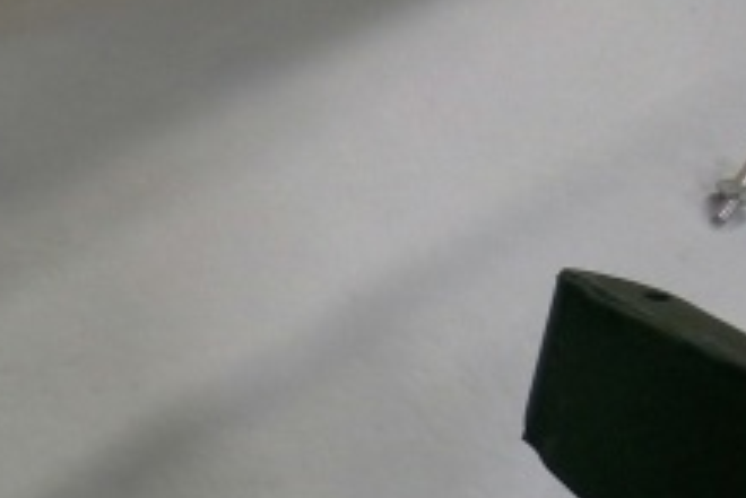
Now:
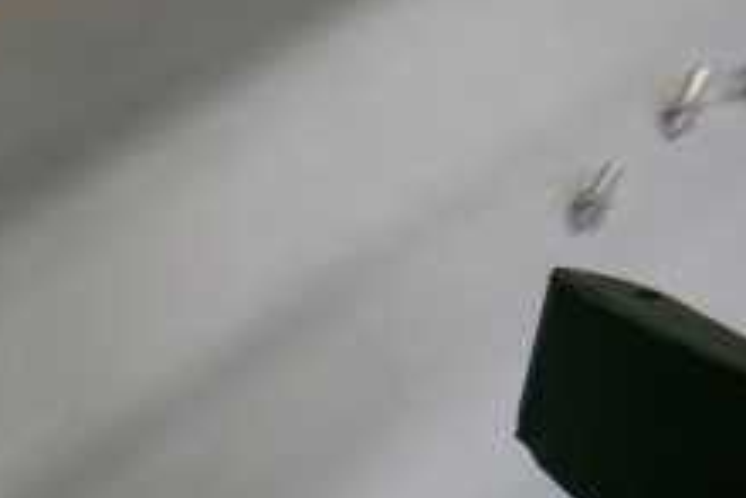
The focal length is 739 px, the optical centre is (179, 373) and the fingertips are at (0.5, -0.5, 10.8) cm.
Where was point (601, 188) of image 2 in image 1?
out of view
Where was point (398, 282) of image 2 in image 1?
[508, 271]
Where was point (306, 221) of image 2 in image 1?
[402, 201]
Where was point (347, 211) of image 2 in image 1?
[450, 192]
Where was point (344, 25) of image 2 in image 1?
[449, 0]
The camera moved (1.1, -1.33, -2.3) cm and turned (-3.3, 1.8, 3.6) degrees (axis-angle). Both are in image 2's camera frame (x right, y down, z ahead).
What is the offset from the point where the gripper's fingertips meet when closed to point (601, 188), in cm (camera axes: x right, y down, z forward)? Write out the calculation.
In image 1: out of view, so can't triangulate
Estimated depth: about 19.2 cm
Right of the camera = (x - centre x) * depth / focal length = (601 - 179) * 19.2 / 739 = 11.0 cm
Down from the camera = (y - centre y) * depth / focal length = (188 - 373) * 19.2 / 739 = -4.8 cm
From the fingertips = (right, down, depth) - fingertips = (11.0, -4.8, 19.2) - (0.5, -0.5, 10.8) = (10.5, -4.3, 8.4) cm
Would the fingertips close on that exact spot? no
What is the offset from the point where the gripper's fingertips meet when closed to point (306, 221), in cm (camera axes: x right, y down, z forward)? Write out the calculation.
In image 1: (402, 201)
Lens distortion: small
With the camera's turn undone = (402, 201) rotated by (3.3, -1.8, -3.6) degrees = (368, 144)
Disparity in y = 144 - 221 = -77 px
Pixels from centre = 144 - 373 = -229 px
Depth = (focal length * move down - pixels from centre * move ahead) / disparity = (739 * (-1.33) - (-229) * (-2.3)) / (-77) = (-982.87 - 526.7) / (-77) = -1509.57 / (-77) = 19.6 cm
Right of the camera = (x - centre x) * depth / focal length = (306 - 179) * 19.6 / 739 = 3.4 cm
Down from the camera = (y - centre y) * depth / focal length = (221 - 373) * 19.6 / 739 = -4.0 cm
From the fingertips = (right, down, depth) - fingertips = (3.4, -4.0, 19.6) - (0.5, -0.5, 10.8) = (2.9, -3.5, 8.8) cm
Would the fingertips close on that exact spot? no
